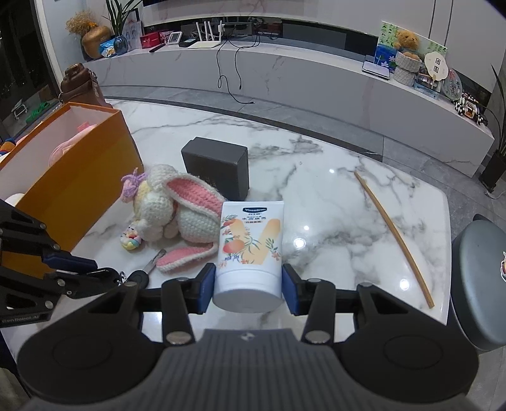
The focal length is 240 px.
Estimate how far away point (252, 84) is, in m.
1.24
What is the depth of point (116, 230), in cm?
28.7
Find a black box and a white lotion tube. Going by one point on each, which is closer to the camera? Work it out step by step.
Black box: pixel (220, 163), depth ≈ 25.3 cm
White lotion tube: pixel (248, 266), depth ≈ 12.6 cm
Compare the depths: 12.6 < 25.3
Closer to the camera: white lotion tube
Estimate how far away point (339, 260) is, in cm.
25.2
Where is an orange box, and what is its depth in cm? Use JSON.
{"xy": [69, 194], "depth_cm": 23.7}
